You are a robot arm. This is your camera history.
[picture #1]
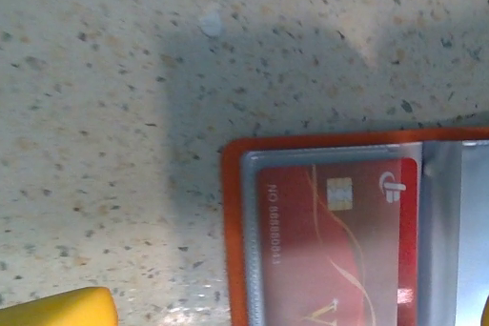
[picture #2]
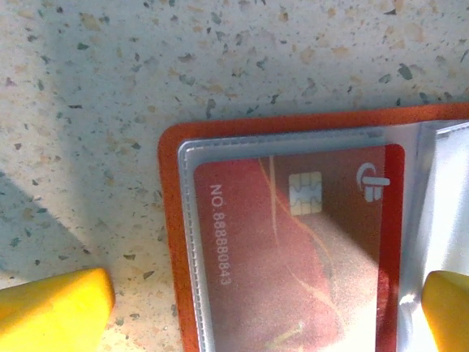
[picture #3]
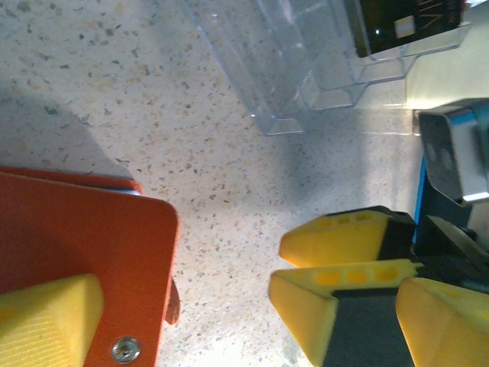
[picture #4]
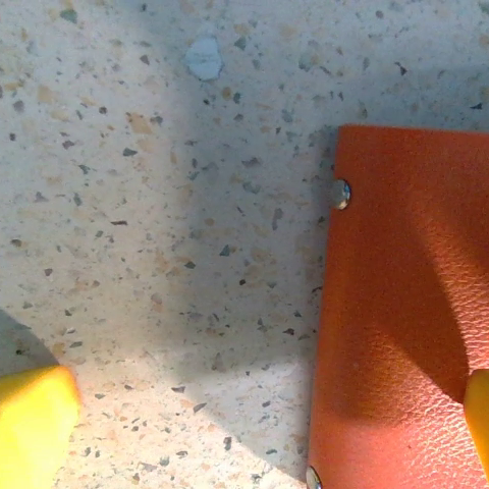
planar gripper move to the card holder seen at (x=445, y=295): 4 cm right, then 2 cm up
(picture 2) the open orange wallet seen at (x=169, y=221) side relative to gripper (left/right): left
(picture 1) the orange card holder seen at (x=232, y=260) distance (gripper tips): 4 cm
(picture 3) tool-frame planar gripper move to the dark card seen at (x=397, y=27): 8 cm right, then 8 cm up
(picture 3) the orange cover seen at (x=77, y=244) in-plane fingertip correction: 5 cm left, then 1 cm up
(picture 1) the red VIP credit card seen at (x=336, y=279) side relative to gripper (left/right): right
